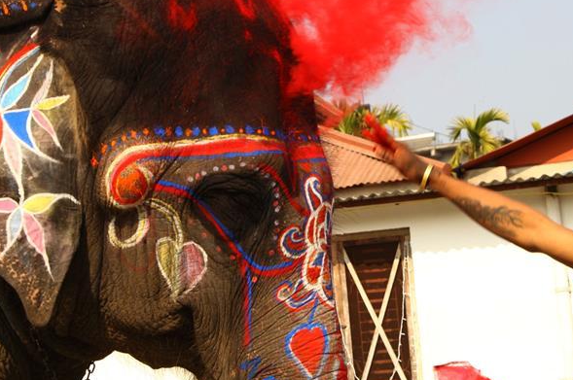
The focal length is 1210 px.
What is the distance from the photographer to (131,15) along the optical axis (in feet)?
12.1

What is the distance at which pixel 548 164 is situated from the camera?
34.1 feet

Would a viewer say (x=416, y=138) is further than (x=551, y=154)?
Yes

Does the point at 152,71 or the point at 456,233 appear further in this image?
the point at 456,233

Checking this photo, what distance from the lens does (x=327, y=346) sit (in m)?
3.44

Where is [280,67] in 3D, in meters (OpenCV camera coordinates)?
(-0.02, -0.38, 3.75)

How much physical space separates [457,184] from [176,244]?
84cm

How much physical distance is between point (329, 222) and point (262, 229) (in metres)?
0.22

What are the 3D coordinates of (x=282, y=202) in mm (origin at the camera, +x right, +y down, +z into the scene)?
(-11, 37, 3577)

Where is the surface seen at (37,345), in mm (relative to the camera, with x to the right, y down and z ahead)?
(-768, 480, 3733)

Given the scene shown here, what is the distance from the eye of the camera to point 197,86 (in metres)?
3.63

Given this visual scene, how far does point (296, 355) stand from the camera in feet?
11.3

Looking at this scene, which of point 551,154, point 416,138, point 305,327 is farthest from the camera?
point 416,138

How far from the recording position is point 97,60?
12.0ft

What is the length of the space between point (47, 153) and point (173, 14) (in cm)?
58

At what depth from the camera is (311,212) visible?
3606 millimetres

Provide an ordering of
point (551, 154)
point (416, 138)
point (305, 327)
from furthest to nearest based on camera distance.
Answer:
1. point (416, 138)
2. point (551, 154)
3. point (305, 327)

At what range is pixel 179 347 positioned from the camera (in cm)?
364

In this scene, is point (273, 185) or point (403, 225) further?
point (403, 225)

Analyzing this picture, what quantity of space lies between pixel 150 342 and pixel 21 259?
0.46 m

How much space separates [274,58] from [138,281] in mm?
804

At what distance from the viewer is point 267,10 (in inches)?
152

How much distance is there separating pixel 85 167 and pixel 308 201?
2.19ft
